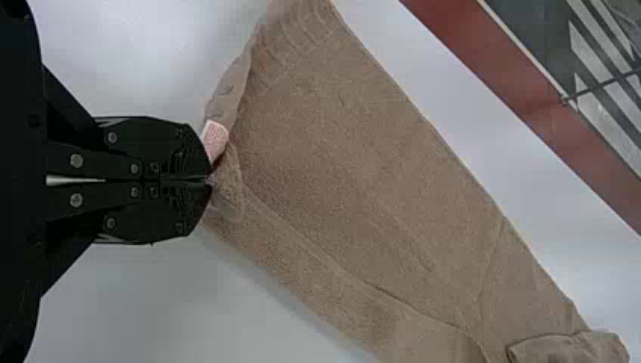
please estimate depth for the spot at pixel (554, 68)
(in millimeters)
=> About 3165 mm.
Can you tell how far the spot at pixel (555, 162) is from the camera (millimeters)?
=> About 622 mm.
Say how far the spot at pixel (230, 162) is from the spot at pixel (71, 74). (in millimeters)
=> About 124 mm.
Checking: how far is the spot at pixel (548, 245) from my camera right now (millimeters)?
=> About 524 mm.
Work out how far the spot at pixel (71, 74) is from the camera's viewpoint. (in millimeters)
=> About 228 mm.
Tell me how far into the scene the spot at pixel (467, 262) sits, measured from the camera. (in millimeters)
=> About 401 mm.
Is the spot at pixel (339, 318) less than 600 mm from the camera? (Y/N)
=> Y.
